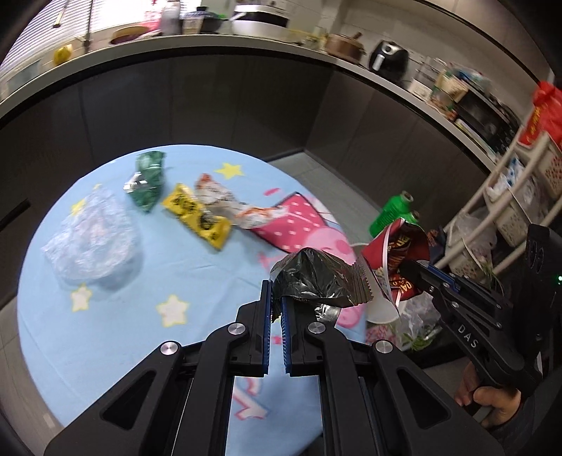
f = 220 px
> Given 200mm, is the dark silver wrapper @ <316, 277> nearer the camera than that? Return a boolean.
true
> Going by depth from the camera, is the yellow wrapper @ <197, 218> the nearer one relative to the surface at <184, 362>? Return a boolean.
false
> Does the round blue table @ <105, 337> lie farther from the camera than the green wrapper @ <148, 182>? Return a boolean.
false
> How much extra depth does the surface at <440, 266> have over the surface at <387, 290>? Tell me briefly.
My estimate is 564mm.
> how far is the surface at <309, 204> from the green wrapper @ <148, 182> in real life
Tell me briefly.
Roughly 267mm in a straight line.
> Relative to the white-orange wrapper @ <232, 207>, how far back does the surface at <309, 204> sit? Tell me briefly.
94mm.
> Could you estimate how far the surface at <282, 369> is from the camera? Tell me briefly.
The depth is 205mm.
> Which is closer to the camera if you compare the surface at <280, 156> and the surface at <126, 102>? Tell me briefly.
That would be the surface at <126, 102>.
